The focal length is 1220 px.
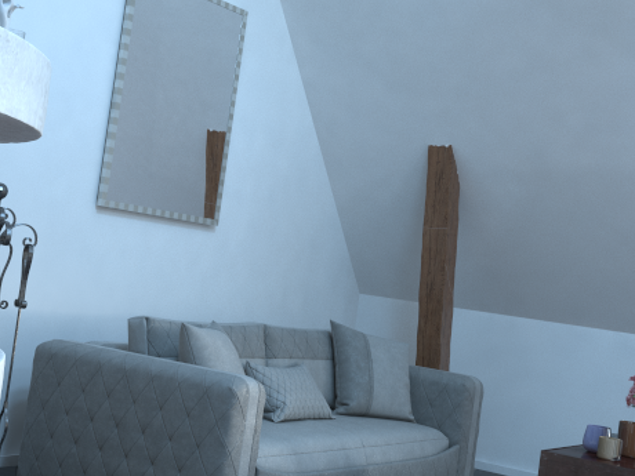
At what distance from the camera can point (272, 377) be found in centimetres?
578

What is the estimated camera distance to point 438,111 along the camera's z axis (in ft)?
22.6

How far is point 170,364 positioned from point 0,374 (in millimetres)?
1269

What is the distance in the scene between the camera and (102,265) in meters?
5.90

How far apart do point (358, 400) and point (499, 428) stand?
59.4 inches

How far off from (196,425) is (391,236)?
10.3 feet

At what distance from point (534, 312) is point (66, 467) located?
337 cm

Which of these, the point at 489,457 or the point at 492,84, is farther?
the point at 489,457

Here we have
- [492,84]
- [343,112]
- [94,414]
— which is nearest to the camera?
[94,414]

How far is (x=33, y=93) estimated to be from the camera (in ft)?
11.7

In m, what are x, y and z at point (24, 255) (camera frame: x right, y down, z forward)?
(-1.20, 0.07, 4.95)

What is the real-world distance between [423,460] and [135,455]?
1.82 metres

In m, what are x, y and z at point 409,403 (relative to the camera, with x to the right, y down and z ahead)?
(0.48, 0.88, 6.55)

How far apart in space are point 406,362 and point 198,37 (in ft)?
6.76

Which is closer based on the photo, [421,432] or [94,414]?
[94,414]

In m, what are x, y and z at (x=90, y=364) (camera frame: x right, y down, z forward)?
(-0.94, 0.53, 5.07)

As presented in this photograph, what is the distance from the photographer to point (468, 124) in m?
6.84

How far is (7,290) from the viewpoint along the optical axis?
538 centimetres

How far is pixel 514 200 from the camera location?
7.00m

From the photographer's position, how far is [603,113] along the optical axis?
20.9ft

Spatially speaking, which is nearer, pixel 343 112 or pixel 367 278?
pixel 343 112

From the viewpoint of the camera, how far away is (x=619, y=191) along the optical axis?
6.61 meters

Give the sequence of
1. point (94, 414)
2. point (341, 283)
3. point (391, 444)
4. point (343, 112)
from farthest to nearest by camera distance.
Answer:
point (341, 283)
point (343, 112)
point (391, 444)
point (94, 414)
